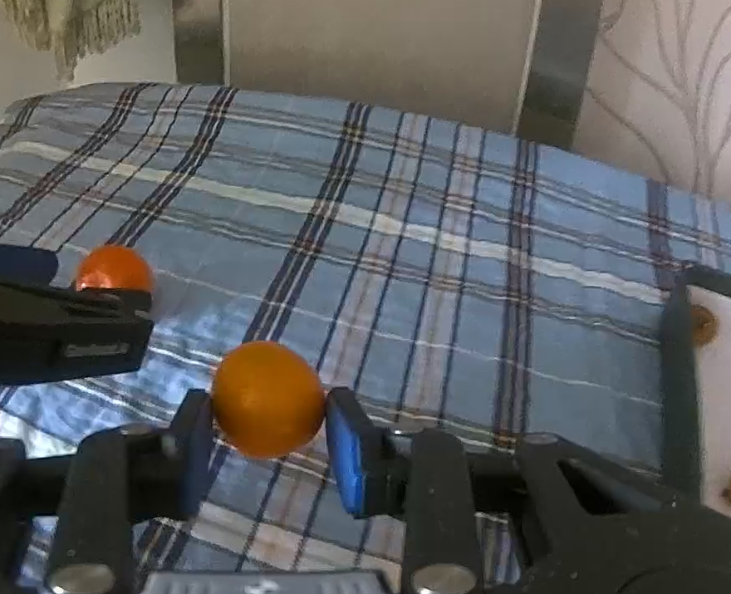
* **camera range to point x=704, y=377 (metres):** 0.304
* **depth to point x=83, y=12 (metres):** 0.449
* **estimated 3D distance, point x=704, y=377 to point x=22, y=207 (metres):** 0.429
* **camera depth of point x=462, y=476 (metres):** 0.085
* **measured depth of point x=352, y=472 (metres):** 0.103
* **camera depth of point x=22, y=207 (metres):** 0.357
